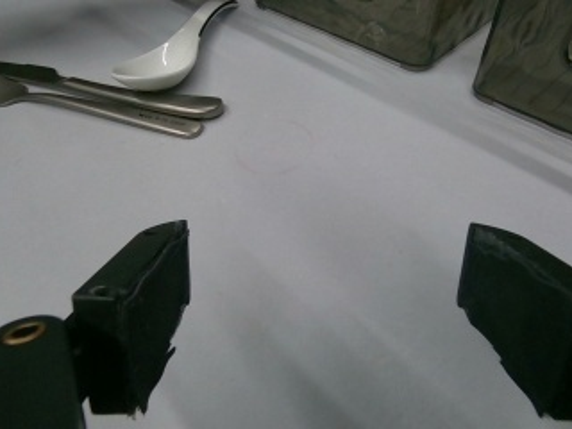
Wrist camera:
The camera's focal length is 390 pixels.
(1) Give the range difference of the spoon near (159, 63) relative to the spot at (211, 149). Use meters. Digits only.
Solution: 0.046
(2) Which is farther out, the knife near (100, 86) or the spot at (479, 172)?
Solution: knife near (100, 86)
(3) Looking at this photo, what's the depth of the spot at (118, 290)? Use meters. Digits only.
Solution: 0.063
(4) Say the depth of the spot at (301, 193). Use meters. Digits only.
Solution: 0.172
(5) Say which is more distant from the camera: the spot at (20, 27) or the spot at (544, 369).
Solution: spot at (20, 27)
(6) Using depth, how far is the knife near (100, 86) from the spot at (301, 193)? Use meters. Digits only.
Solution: 0.148
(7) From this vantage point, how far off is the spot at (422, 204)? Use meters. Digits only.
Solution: 0.162
